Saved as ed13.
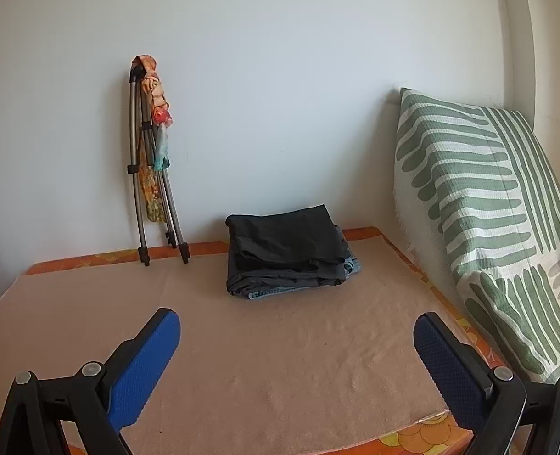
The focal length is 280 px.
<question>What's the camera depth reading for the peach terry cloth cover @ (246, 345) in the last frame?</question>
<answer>424 millimetres</answer>
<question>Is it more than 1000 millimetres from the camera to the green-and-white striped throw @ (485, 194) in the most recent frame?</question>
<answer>nope</answer>
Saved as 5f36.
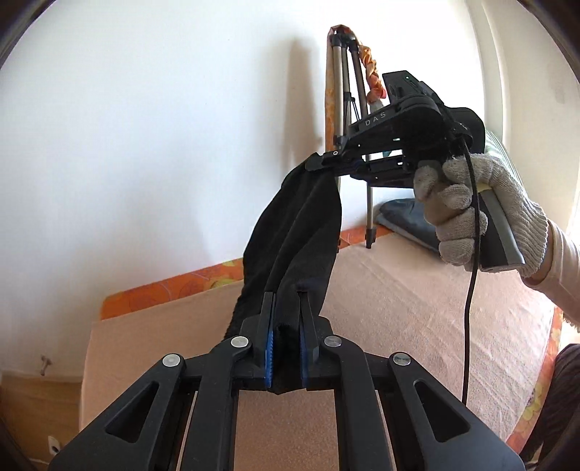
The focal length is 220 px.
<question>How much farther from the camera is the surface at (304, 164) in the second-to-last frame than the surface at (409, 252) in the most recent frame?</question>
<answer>258 millimetres</answer>
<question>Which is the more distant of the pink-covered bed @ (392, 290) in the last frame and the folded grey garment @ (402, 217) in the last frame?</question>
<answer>the folded grey garment</answer>
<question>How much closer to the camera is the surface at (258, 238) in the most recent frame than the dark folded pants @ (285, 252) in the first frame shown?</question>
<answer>366 millimetres</answer>
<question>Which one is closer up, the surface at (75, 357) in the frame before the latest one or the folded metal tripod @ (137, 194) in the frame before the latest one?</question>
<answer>the surface at (75, 357) in the frame before the latest one</answer>
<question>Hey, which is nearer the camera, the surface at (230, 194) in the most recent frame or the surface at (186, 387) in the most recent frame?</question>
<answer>the surface at (186, 387) in the most recent frame</answer>
